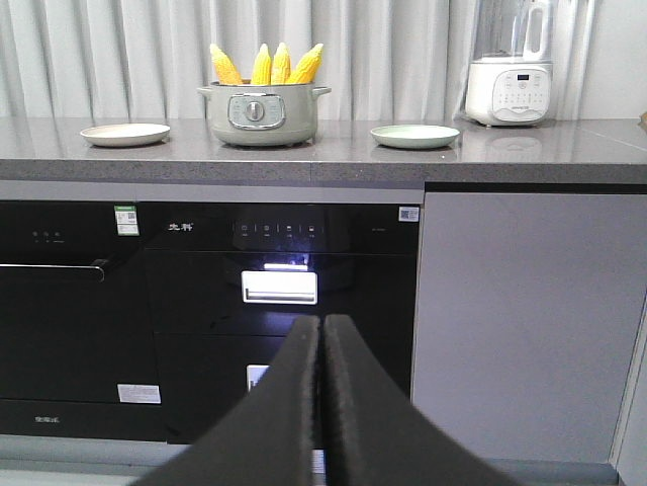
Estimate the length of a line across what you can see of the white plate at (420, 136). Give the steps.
Actual size ≈ 17.8 cm
Opposite edges: (373, 136), (457, 136)
Apparent size = 457 - 373 = 84 px
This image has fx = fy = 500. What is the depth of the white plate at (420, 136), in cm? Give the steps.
Distance = focal length · actual size / apparent size = 500 · 17.8 / 84 = 106.0 cm
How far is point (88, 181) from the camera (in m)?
1.022
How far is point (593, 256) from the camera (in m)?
1.008
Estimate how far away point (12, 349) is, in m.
1.170
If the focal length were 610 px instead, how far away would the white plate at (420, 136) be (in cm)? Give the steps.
Distance = focal length · actual size / apparent size = 610 · 17.8 / 84 = 129.3 cm
